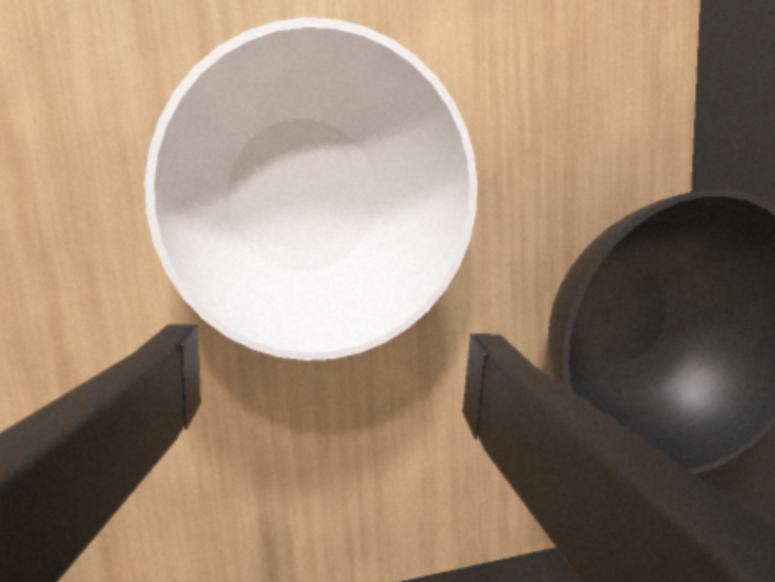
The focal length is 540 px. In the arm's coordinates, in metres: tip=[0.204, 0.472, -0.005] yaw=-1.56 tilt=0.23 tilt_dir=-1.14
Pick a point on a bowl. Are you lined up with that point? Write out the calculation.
Bowl: at (310, 188)
Spot straight below the gripper: (289, 300)
Gap right in the image ~ 0.011 m
Gap up in the image ~ 0.047 m
Image right, in the arm's axes = (cos(yaw), sin(yaw)) = (cos(-1.56), sin(-1.56)) = (0.011, -1.000)
Image up, in the arm's axes = (-sin(yaw), cos(yaw)) = (1.000, 0.011)
Move = gap right * image right + gap up * image up = 0.011 * (0.011, -1.000) + 0.047 * (1.000, 0.011) = (0.047, -0.010) m
Target = tip + move = (0.204, 0.472) + (0.047, -0.010) = (0.251, 0.462) m
Length of the move = sqrt(0.047**2 + (-0.010)**2) = 0.048 m
Lined up (within 0.02 m)? 0.048 >= 0.02, so no
